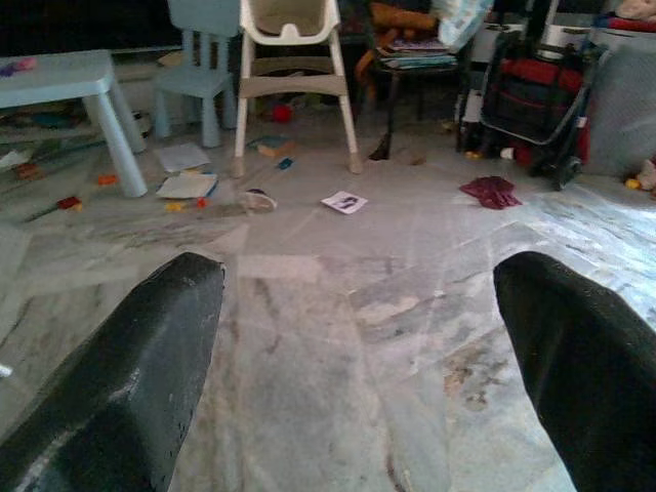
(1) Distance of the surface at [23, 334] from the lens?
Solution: 112.9 centimetres
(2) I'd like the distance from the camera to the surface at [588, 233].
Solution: 149.1 centimetres
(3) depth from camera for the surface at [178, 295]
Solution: 7.6 centimetres
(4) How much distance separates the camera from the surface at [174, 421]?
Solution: 7.3 centimetres
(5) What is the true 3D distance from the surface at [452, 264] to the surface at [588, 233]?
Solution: 55.4 centimetres
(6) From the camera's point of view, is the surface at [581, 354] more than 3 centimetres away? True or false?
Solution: True
